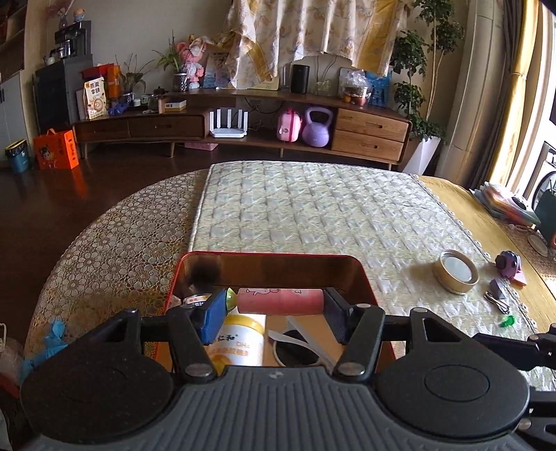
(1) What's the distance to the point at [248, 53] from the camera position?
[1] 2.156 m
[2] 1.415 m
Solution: [2]
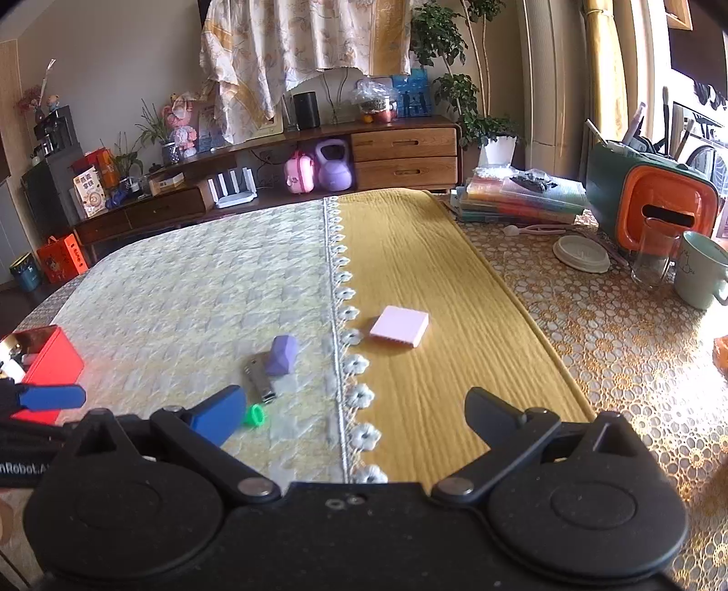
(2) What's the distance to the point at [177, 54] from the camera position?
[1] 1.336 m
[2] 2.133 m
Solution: [1]
